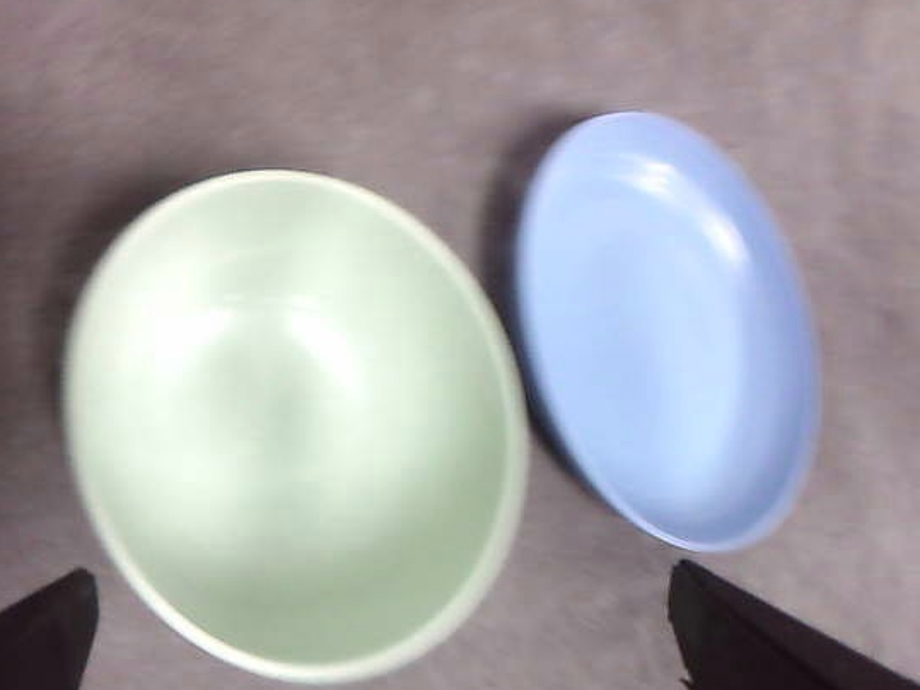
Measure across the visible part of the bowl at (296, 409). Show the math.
True span ≈ 13.8 cm
Edge pixels: (225, 177), (367, 676)
Span in pixels = sqrt((367 - 225)^2 + (676 - 177)^2) = 519 px
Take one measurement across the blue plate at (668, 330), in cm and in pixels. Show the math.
True span ≈ 19.9 cm
Edge pixels: (604, 117), (728, 549)
Span in pixels = sqrt((728 - 604)^2 + (549 - 117)^2) = 449 px
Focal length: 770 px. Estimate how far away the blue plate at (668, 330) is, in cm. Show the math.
Depth = focal length * true span / span in pixels = 770 * 19.9 / 449 = 34.1 cm
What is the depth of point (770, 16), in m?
0.497
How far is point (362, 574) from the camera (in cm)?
24.1
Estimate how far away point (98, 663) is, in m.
0.221
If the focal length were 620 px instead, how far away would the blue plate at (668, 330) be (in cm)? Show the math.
Depth = focal length * true span / span in pixels = 620 * 19.9 / 449 = 27.5 cm
